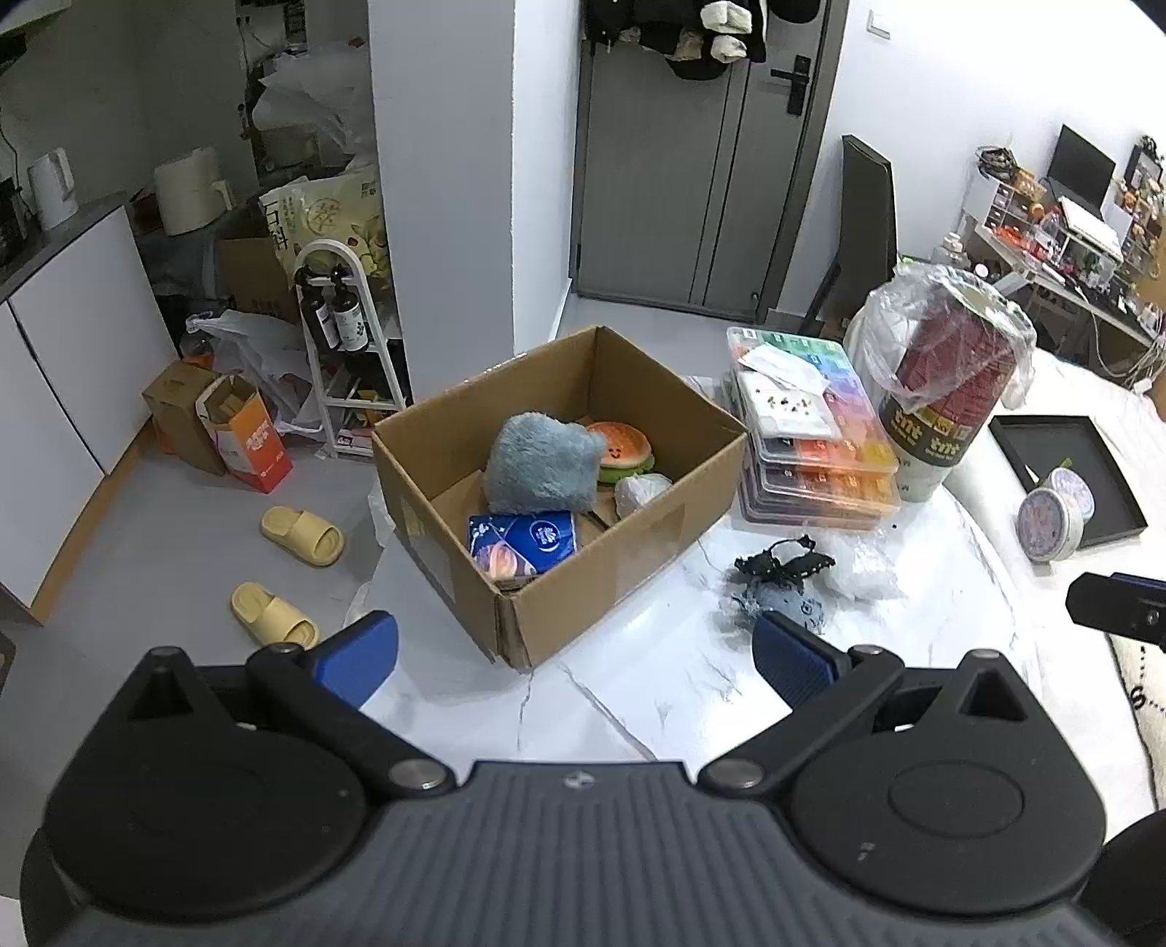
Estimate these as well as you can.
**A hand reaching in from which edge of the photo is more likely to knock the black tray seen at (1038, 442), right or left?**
right

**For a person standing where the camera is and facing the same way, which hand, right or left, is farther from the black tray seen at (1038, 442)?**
left

